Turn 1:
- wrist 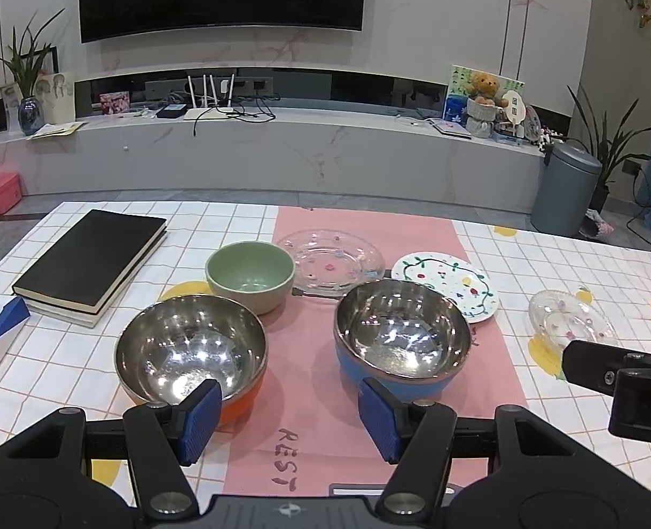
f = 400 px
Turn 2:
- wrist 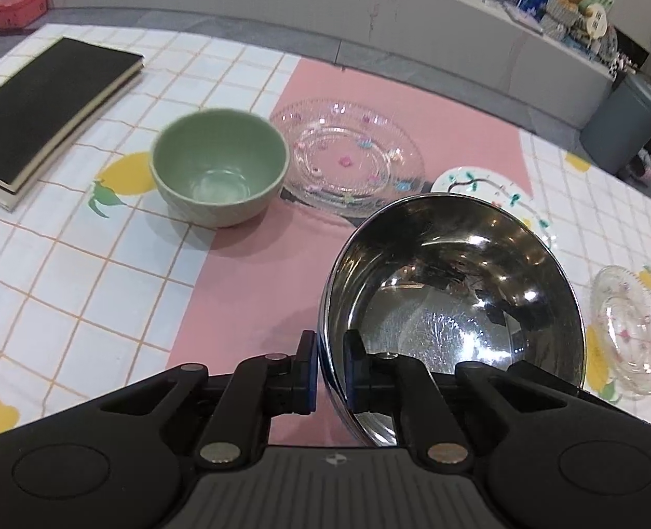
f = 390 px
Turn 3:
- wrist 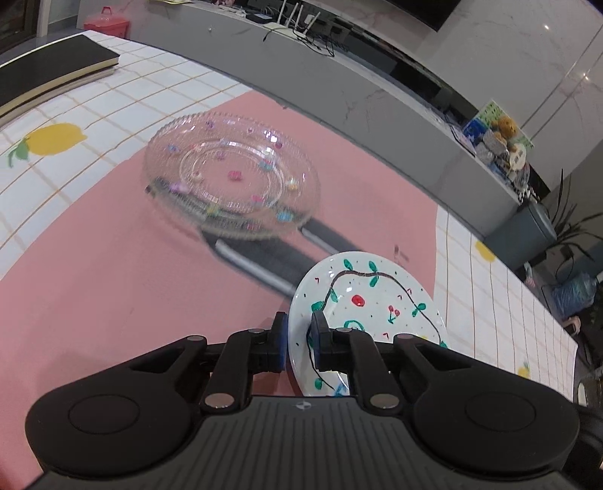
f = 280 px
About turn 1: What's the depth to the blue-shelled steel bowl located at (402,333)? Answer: 376 mm
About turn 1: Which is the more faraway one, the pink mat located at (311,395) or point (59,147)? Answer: Point (59,147)
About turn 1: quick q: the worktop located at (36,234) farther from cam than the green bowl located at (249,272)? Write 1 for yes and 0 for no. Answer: 1
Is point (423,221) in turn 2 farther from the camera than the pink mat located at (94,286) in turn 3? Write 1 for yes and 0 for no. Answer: 1
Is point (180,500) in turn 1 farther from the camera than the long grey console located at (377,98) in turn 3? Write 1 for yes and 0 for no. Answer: 0
